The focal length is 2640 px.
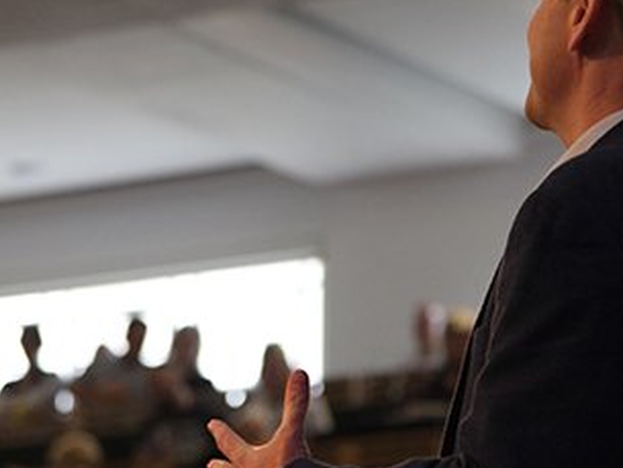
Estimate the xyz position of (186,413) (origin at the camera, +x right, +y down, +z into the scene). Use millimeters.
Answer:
(-601, 867, 12687)

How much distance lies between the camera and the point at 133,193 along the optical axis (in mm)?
16033

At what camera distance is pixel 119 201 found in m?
16.1

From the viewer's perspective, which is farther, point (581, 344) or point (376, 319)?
point (376, 319)

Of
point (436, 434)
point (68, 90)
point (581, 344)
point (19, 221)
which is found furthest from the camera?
point (19, 221)

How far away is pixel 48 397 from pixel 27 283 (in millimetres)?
2632

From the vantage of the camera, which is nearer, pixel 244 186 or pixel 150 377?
pixel 150 377

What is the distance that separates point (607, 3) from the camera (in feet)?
7.41

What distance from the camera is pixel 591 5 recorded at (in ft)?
7.40

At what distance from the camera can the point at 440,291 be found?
1510 cm

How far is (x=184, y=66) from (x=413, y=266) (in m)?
2.51

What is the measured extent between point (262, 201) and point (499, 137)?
5.67ft

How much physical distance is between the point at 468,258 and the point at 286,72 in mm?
2292

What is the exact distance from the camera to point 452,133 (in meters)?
14.4

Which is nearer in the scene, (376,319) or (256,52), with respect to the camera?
(256,52)

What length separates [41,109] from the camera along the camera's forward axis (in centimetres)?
1427

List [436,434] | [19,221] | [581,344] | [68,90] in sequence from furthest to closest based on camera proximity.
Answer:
[19,221] → [68,90] → [436,434] → [581,344]

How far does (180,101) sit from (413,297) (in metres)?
2.10

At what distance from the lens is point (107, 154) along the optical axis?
50.1ft

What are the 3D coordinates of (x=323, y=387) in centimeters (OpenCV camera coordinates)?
(6, 77, 1330)

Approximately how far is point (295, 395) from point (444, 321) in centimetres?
1111

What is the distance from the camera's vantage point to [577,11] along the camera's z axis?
226cm

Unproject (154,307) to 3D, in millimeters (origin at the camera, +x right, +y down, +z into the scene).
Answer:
(-965, 451, 16159)
